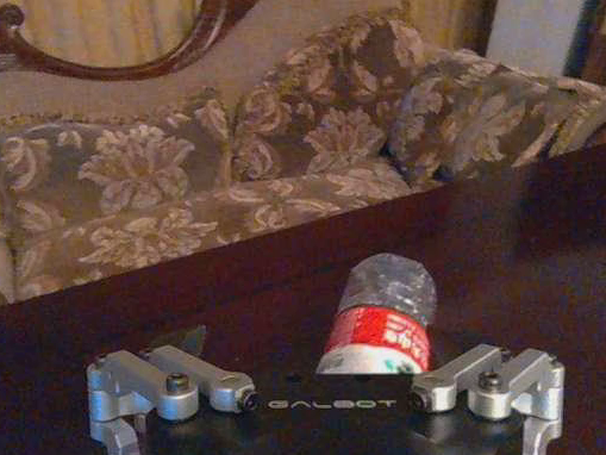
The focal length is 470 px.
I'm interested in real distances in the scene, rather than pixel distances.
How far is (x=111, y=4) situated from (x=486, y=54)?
70.97 inches

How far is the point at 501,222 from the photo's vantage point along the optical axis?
504mm

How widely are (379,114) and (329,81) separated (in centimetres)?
21.5

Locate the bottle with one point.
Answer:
(381, 317)

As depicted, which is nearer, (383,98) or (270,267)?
(270,267)

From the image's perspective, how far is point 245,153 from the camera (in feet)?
4.653

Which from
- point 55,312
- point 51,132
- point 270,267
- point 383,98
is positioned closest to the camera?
point 55,312

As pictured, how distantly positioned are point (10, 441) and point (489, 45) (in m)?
2.607

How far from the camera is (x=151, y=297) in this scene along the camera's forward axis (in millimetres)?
385

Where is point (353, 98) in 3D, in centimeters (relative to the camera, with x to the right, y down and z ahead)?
(16.1, -41.8, 151.4)

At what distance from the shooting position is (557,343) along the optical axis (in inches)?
14.02

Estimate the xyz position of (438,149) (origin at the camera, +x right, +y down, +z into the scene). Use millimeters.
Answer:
(416, -240, 1442)

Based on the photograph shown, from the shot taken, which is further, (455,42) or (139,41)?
(455,42)

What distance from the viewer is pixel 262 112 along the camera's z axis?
4.588 ft

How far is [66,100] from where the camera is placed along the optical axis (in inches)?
50.82

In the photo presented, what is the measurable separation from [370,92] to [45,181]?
39.43 inches

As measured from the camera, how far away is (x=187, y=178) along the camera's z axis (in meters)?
1.335

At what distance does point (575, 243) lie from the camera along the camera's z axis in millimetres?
477
